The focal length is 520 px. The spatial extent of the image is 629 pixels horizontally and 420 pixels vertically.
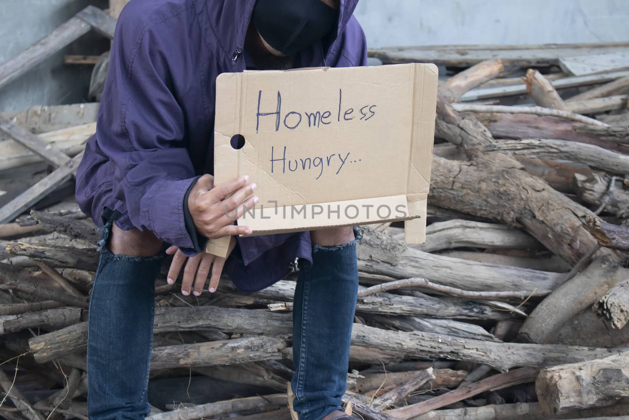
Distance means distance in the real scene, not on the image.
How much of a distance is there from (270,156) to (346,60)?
1.72 ft

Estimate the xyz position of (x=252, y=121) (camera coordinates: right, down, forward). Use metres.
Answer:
(-0.15, -0.21, 1.27)

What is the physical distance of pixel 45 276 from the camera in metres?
2.11

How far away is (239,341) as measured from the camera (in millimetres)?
1914

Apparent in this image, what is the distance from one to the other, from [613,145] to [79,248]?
8.98 ft

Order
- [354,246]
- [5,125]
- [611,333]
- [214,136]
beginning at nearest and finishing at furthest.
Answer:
1. [214,136]
2. [354,246]
3. [611,333]
4. [5,125]

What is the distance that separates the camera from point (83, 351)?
195 centimetres

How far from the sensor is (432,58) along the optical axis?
3914mm

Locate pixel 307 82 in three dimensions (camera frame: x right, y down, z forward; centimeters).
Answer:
(-2, -32, 130)

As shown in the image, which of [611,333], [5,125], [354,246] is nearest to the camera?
[354,246]

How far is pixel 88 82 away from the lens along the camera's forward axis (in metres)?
3.48

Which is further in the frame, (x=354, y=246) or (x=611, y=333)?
(x=611, y=333)

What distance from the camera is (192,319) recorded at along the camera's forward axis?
191cm

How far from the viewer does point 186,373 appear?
213cm

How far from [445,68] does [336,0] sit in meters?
2.89

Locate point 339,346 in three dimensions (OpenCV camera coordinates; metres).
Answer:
(0.08, 0.44, 1.69)

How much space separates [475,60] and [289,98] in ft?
9.95

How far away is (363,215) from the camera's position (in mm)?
1316

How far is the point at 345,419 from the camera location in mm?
1601

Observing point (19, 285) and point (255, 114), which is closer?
point (255, 114)

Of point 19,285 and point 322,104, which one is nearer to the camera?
point 322,104

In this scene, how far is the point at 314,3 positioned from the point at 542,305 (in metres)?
1.63

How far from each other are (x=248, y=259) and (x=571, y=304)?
1456 mm
